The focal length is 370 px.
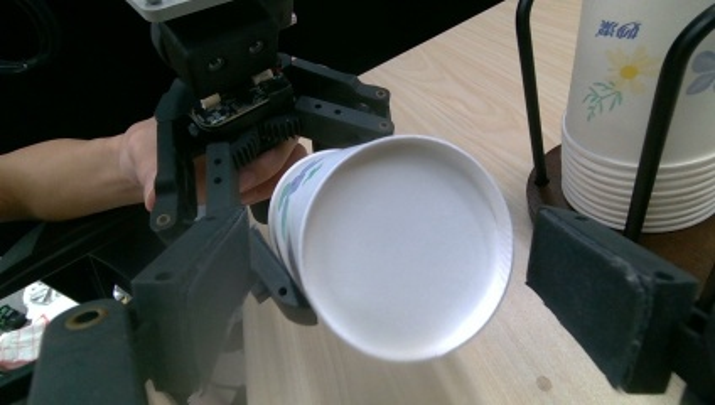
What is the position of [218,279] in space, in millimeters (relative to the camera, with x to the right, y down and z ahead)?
(-28, 16, 74)

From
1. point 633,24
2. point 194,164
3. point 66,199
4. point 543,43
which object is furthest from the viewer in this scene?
point 543,43

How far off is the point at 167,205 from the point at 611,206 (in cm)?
20.6

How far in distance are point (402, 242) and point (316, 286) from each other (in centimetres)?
2.3

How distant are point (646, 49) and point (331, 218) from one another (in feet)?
0.447

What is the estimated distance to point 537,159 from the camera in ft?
0.726

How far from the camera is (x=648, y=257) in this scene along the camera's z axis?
0.068 m

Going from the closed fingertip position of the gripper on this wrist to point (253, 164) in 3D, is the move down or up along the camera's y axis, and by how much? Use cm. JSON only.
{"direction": "up", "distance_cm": 2.5}

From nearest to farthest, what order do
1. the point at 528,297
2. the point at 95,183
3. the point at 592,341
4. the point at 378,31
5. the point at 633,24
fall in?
the point at 592,341
the point at 633,24
the point at 528,297
the point at 95,183
the point at 378,31

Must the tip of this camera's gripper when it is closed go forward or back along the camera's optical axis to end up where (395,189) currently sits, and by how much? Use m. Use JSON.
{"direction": "back", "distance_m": 0.026}

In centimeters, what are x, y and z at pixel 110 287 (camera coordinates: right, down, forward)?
(-85.6, 29.8, 126.4)

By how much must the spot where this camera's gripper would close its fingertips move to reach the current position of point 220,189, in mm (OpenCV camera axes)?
(-63, -11, 32)

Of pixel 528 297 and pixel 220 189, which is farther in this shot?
pixel 528 297

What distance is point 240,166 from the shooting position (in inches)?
6.56

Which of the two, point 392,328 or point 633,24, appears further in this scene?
point 633,24

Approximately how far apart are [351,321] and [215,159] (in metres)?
0.102

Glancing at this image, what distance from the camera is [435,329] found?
8.8cm

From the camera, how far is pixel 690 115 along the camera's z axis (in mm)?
143

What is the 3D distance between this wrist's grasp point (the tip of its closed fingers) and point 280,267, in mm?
42

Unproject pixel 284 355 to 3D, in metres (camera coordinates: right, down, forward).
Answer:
(-0.046, 0.096, 0.229)

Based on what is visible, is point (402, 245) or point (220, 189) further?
point (220, 189)

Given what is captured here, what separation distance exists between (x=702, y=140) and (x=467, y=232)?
0.433 feet

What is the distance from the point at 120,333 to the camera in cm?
5.5

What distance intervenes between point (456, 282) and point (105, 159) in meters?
0.305

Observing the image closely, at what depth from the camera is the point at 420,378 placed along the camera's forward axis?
7.44 inches

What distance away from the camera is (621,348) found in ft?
0.216

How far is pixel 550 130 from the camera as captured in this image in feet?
0.916
